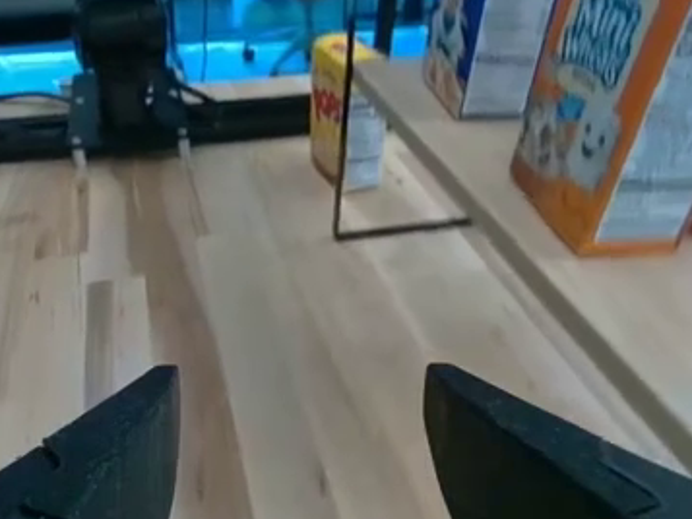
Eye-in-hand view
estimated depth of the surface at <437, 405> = 102 mm.
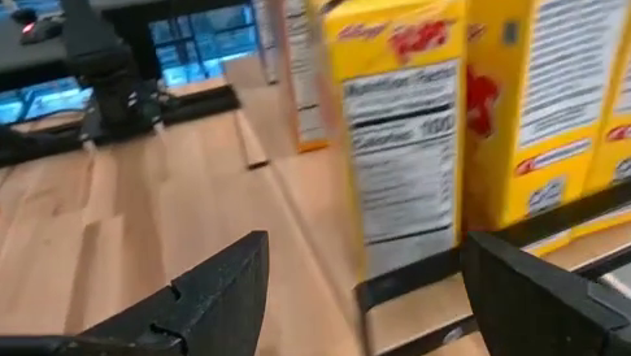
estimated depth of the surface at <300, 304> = 368 mm.
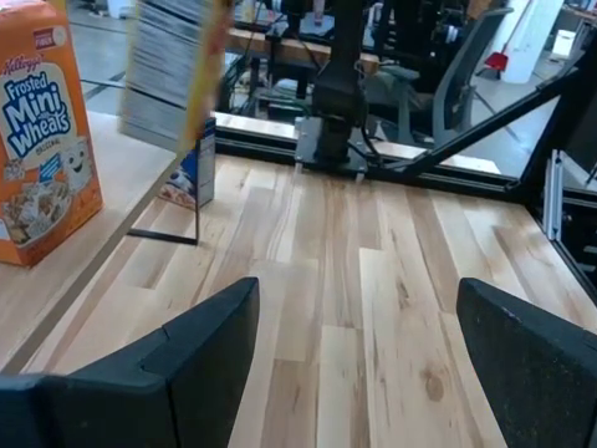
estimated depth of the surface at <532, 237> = 623 mm.
